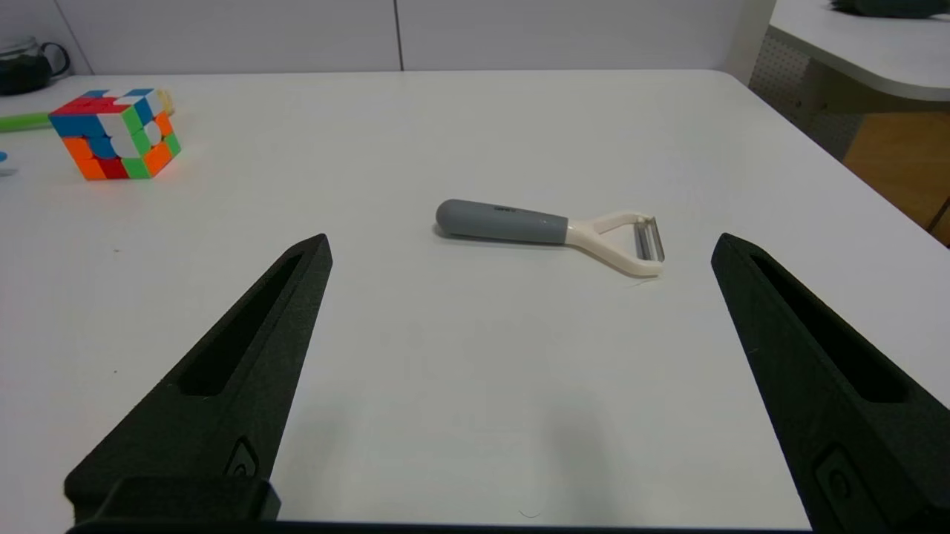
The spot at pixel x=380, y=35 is 4 cm above the table.
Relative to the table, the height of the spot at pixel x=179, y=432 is 13 cm.
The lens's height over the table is 19 cm.
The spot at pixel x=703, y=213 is 0 cm above the table.
